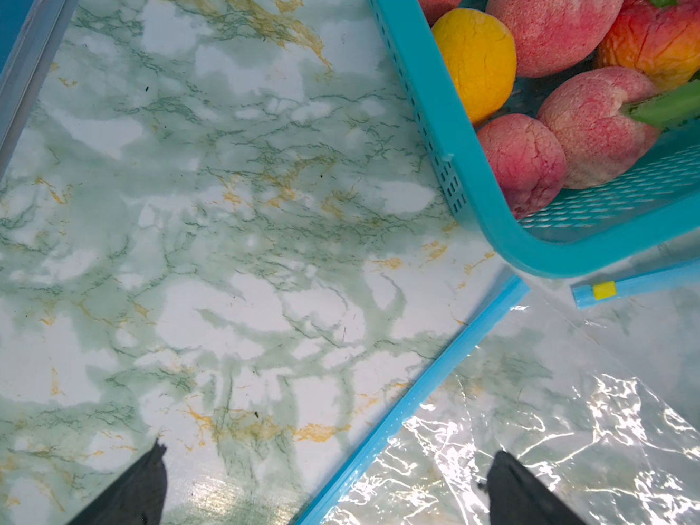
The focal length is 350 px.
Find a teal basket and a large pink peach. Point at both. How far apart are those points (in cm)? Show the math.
Teal basket: pixel (591, 226), depth ≈ 16.3 cm
Large pink peach: pixel (605, 140), depth ≈ 20.1 cm
Difference across the image ≈ 6.2 cm
Depth difference = 20.1 - 16.3 = 3.8 cm
Distance = √(difference across the image² + depth difference²) = √(6.2² + 3.8²) = 7.3 cm
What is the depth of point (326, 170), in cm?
25.6
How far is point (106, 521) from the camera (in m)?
0.071
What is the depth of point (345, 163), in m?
0.257
